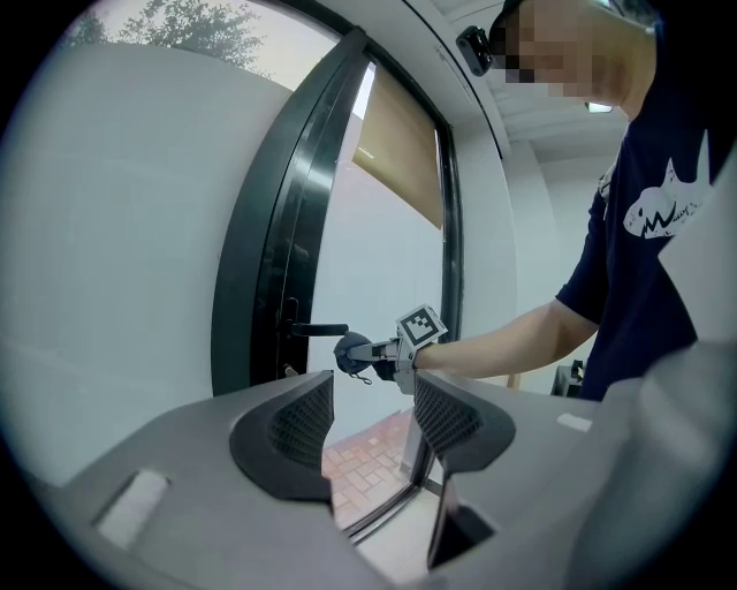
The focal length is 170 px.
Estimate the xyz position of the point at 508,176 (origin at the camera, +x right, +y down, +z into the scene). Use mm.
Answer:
(1169, -981, 1077)

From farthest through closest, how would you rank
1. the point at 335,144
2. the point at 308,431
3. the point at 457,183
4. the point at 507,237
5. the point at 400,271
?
the point at 457,183 > the point at 507,237 > the point at 400,271 > the point at 335,144 > the point at 308,431

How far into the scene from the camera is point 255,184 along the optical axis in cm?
23.4

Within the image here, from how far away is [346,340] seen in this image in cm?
35.7

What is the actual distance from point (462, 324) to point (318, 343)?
75.8cm

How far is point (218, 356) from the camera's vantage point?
0.672ft

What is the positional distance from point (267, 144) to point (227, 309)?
11.89 inches

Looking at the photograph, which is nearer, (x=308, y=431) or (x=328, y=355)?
(x=308, y=431)

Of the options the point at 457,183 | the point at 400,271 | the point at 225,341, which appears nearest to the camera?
the point at 225,341

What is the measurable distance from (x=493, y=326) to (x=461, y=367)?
665mm

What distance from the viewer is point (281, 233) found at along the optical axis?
0.931 feet

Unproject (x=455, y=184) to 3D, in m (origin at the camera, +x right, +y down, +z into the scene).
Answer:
(0.522, -0.660, 0.905)

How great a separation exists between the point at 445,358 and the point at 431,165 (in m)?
0.96

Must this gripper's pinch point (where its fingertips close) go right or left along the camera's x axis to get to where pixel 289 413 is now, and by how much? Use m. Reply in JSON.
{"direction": "left", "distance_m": 0.037}

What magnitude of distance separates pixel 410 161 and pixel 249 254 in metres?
0.74

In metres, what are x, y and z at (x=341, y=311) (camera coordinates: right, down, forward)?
(-0.073, 0.049, 0.434)

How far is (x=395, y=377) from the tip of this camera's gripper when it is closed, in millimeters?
231

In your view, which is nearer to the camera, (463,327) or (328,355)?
(328,355)

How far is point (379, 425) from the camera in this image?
1.723ft

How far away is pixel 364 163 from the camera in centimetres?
46.3

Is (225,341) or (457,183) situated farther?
(457,183)

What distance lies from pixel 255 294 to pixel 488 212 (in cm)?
110.5

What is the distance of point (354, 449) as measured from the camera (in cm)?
45.5

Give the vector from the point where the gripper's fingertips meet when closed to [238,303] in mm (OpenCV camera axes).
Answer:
(-210, -36, 120)

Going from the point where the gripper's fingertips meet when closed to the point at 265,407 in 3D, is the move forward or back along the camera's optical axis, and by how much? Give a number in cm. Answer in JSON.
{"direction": "back", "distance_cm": 6.4}

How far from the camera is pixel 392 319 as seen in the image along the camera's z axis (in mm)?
566

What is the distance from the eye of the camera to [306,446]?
0.205ft
